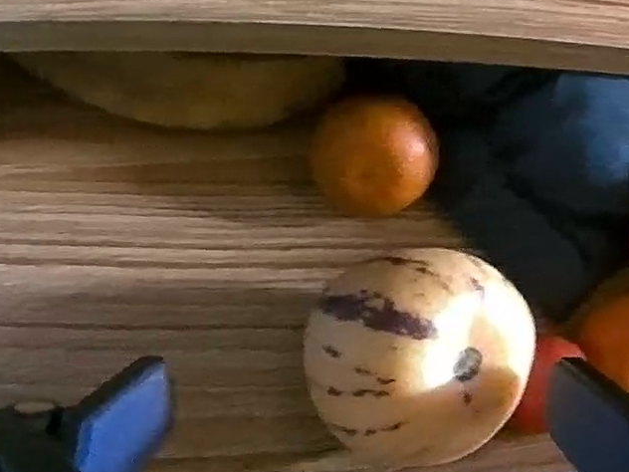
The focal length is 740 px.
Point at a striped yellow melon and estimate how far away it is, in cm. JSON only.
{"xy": [416, 356], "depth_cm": 13.9}
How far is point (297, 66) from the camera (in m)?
0.185
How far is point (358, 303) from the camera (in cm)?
14.5
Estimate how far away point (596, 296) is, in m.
0.196
